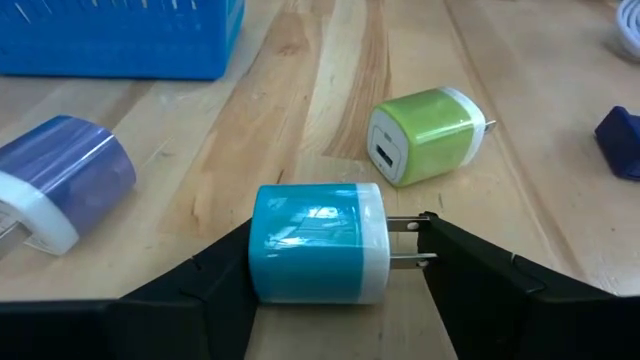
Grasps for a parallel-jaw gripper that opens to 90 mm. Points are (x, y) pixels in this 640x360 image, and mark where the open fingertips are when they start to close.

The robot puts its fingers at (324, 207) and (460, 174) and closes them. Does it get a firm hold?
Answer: No

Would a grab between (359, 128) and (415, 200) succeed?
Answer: Yes

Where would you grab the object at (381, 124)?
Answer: [[346, 123], [498, 183]]

